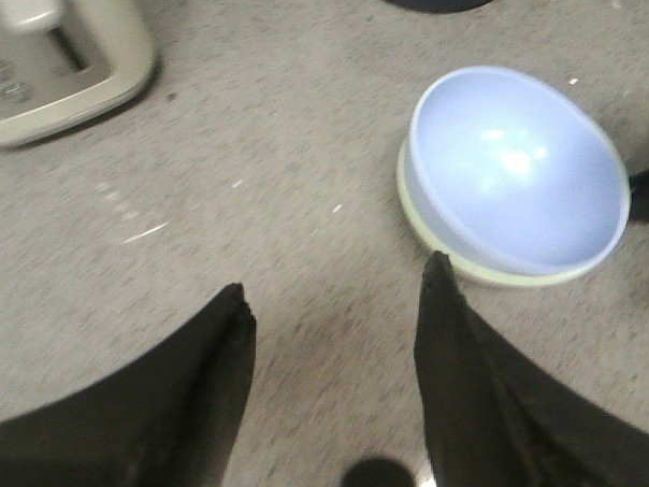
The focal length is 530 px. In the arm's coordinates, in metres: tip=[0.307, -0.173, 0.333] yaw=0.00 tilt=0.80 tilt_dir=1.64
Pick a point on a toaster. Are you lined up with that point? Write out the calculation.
Toaster: pixel (77, 48)
Where the gripper would land, going straight down: (352, 420)
Error right in the image: about -0.164 m
Error up in the image: about 0.196 m
Image right, in the arm's axes = (cos(yaw), sin(yaw)) = (cos(0.00), sin(0.00)) = (1.000, 0.000)
Image up, in the arm's axes = (-sin(yaw), cos(yaw)) = (0.000, 1.000)
Move = error right * image right + error up * image up = -0.164 * (1.000, 0.000) + 0.196 * (0.000, 1.000) = (-0.164, 0.196) m
Goal = tip + move = (0.307, -0.173) + (-0.164, 0.196) = (0.143, 0.023) m
Distance to move = sqrt((-0.164)^2 + 0.196^2) = 0.256 m
Lined up (within 0.02 m)? 0.256 >= 0.02, so no
